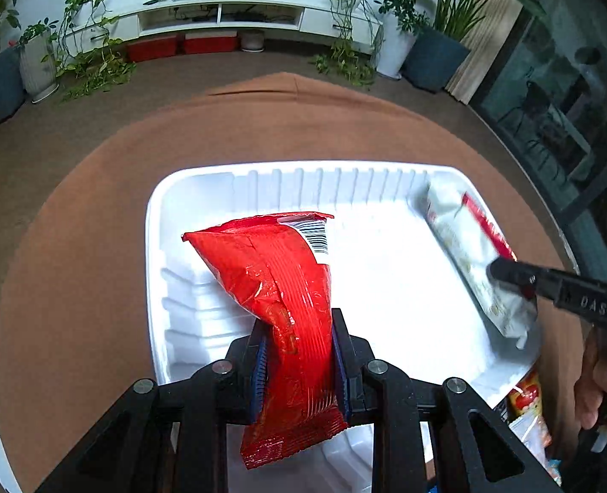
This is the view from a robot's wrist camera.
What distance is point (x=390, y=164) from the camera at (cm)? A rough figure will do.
23cm
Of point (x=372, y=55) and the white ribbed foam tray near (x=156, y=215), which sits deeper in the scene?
Point (x=372, y=55)
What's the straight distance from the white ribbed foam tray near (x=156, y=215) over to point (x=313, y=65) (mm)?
1593mm
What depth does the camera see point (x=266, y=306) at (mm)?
91mm
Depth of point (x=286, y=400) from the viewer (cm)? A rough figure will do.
9cm
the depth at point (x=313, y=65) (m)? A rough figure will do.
1.33m
